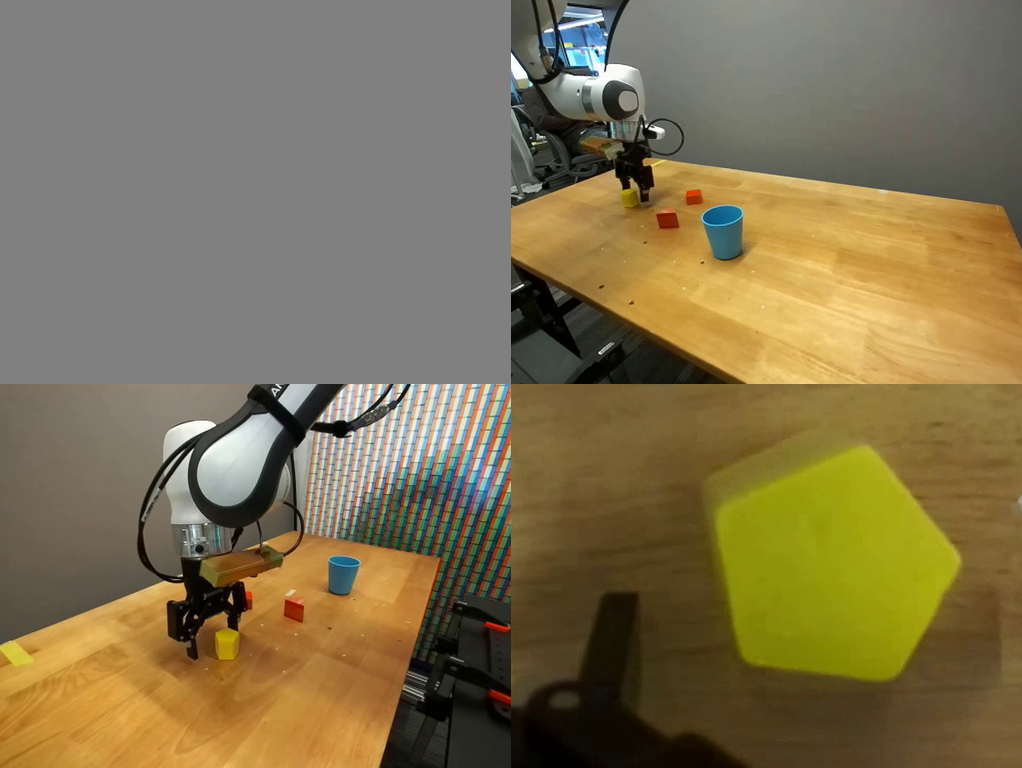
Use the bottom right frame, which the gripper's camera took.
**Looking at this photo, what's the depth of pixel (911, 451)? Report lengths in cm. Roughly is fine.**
17 cm.

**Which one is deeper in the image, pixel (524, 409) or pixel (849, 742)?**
Pixel (849, 742).

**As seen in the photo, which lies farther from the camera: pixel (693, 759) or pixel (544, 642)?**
Pixel (544, 642).

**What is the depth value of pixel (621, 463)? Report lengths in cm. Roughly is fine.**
17 cm.

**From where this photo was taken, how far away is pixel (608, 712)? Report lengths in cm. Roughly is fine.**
11 cm.

